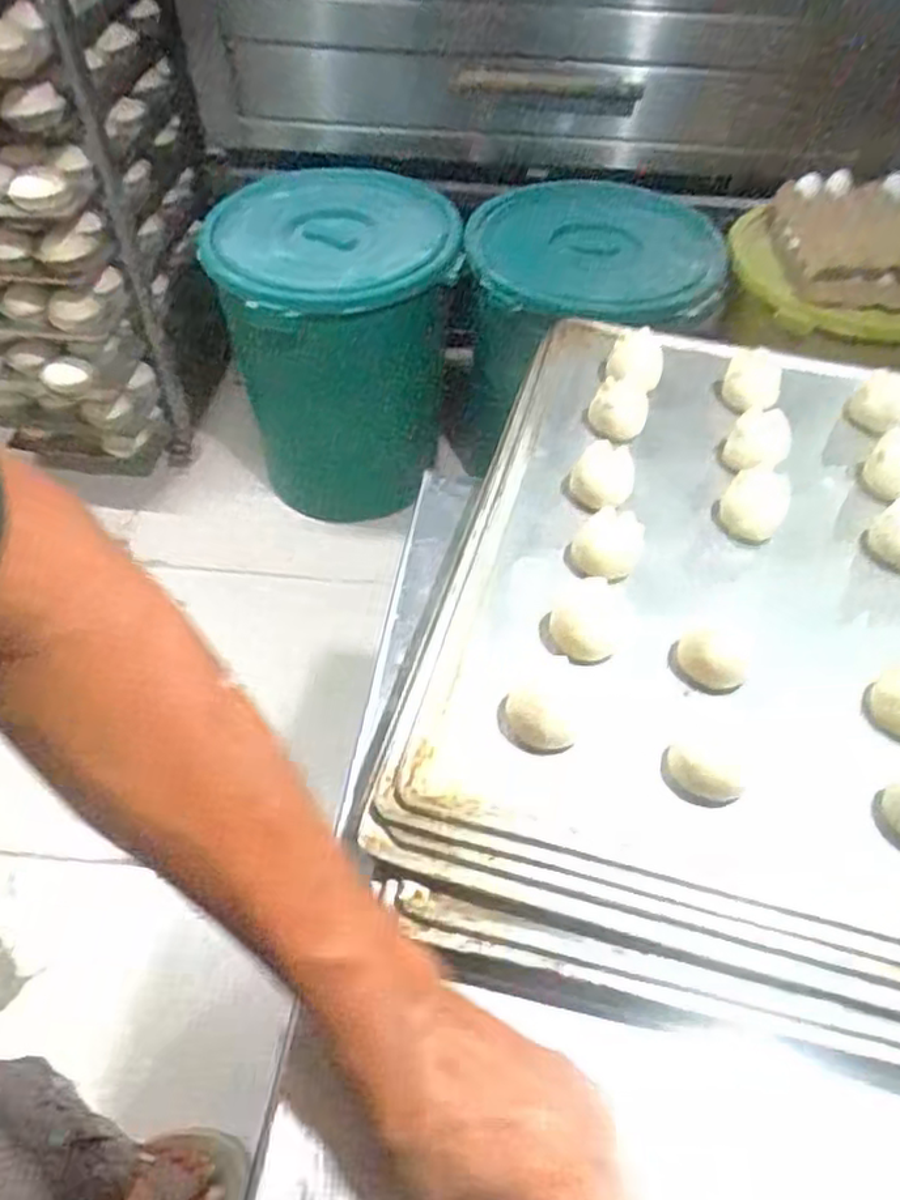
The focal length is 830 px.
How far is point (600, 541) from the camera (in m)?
0.504
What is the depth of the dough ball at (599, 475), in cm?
54.4
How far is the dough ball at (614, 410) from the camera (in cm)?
59.0
